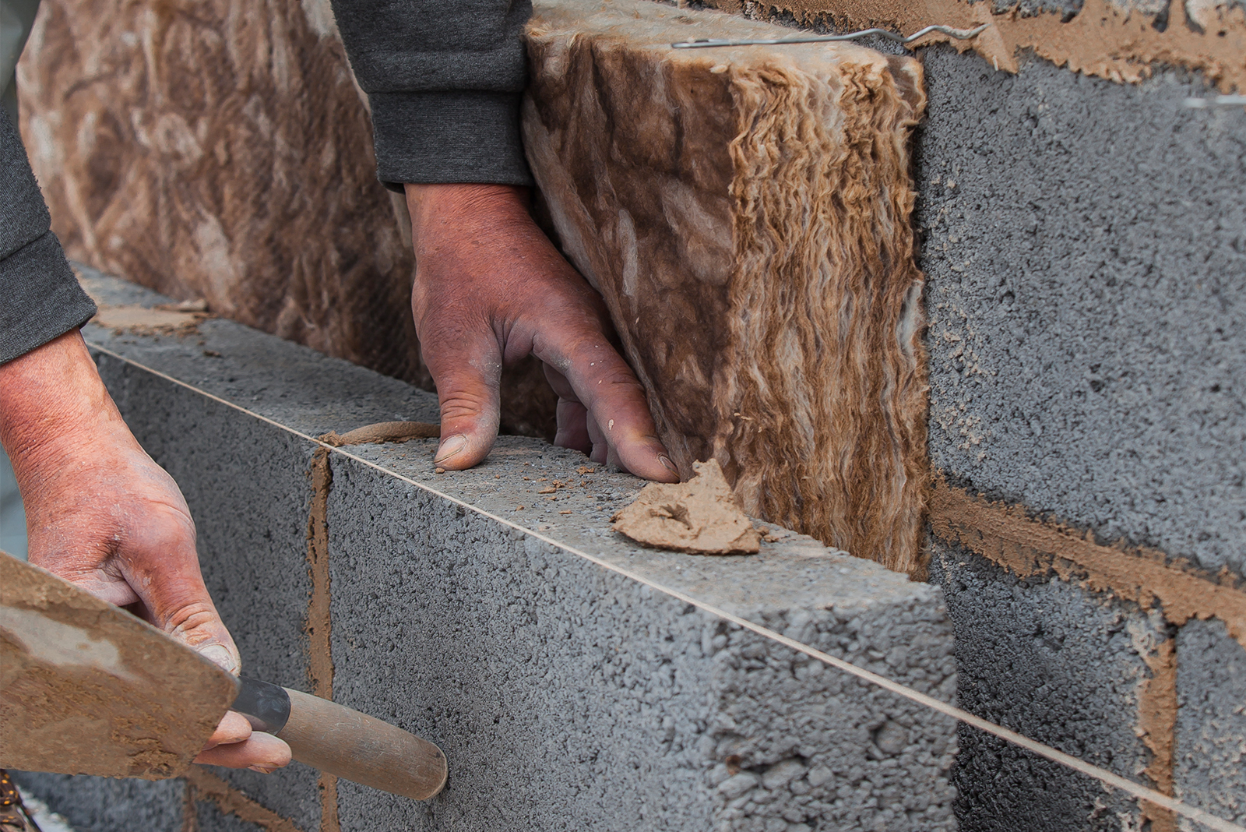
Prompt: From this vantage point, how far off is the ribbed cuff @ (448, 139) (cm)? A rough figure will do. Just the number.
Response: 96

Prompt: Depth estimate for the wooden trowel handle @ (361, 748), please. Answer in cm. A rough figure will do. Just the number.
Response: 82

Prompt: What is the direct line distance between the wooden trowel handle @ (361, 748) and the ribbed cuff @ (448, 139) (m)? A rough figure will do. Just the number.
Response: 0.38

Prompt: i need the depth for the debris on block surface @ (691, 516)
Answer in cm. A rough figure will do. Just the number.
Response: 77

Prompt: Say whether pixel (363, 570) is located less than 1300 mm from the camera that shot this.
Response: Yep

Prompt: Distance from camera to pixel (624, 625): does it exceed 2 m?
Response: Nope

